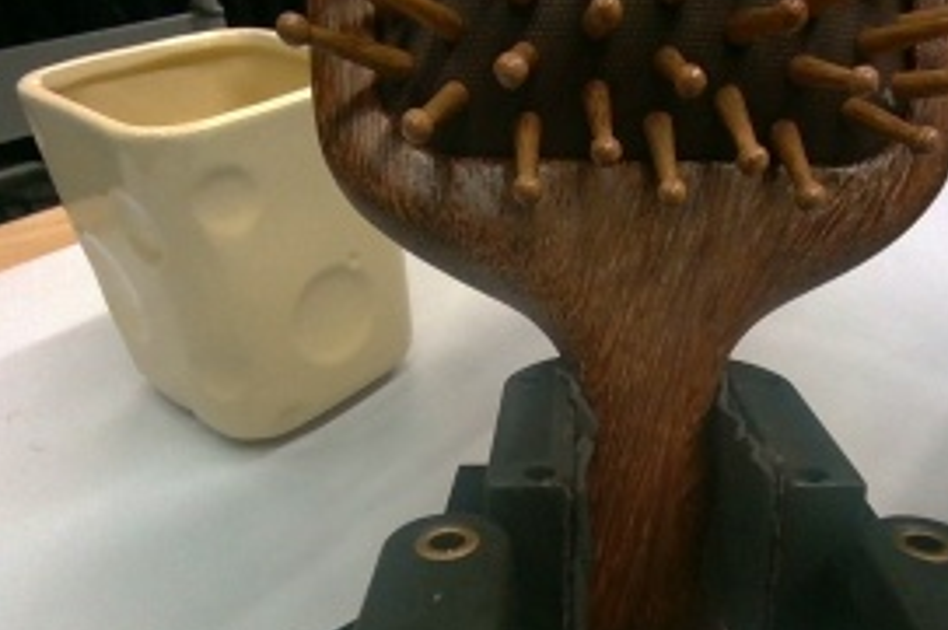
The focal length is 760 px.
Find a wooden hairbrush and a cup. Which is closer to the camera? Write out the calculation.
Wooden hairbrush: pixel (645, 148), depth: about 7.8 cm
Cup: pixel (246, 271), depth: about 21.5 cm
Comparison: 7.8 < 21.5
Closer to the camera: wooden hairbrush
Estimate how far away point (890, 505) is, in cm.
24.5
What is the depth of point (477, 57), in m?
0.076
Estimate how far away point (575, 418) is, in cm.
8.2
